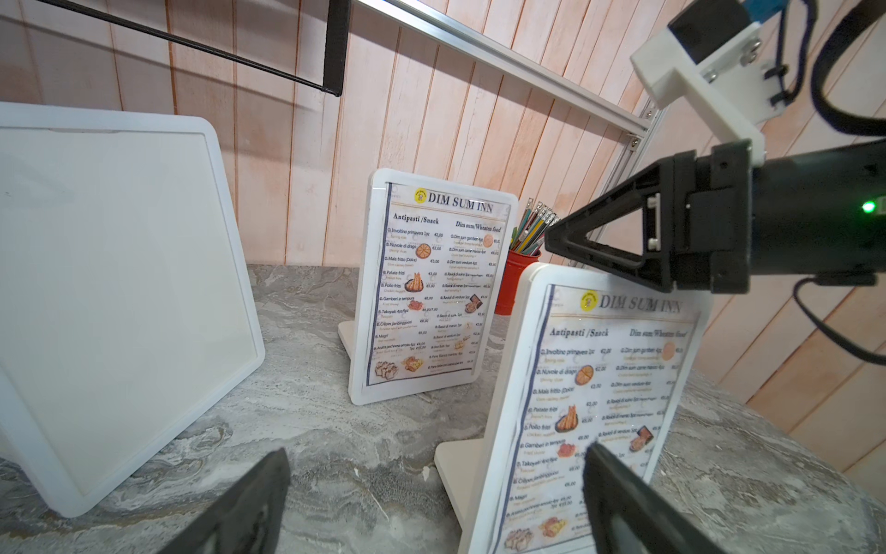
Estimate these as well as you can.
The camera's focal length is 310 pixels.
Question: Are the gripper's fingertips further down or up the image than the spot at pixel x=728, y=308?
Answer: In the image, the gripper's fingertips appear further down.

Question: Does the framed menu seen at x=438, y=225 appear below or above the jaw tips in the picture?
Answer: The framed menu seen at x=438, y=225 appears above the jaw tips in the picture.

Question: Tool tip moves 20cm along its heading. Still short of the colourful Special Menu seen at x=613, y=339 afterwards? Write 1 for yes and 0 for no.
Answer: 0

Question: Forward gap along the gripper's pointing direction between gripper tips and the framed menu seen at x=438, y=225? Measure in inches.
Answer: That'd be 8in.

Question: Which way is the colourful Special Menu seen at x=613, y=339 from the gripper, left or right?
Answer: Easy: right.

